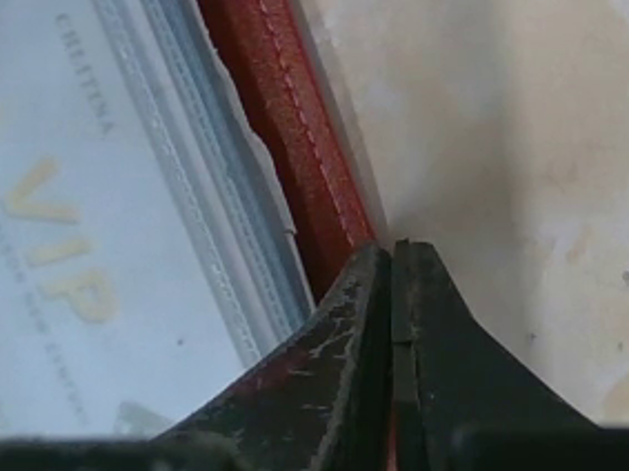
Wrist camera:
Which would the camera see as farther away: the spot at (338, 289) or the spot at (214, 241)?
The spot at (214, 241), by depth.
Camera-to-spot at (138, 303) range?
The spot at (138, 303) sits about 15.6 centimeters away.
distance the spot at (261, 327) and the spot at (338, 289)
Straight line: 3.4 centimeters.
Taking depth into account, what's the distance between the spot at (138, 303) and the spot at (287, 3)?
Close to 5.2 centimeters.
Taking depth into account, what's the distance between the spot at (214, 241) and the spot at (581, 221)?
About 5.7 centimeters apart.
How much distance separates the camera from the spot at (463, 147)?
About 14.7 centimeters from the camera.
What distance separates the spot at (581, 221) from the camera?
About 14.6 centimeters.
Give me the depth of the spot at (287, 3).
Around 14.6 centimeters.
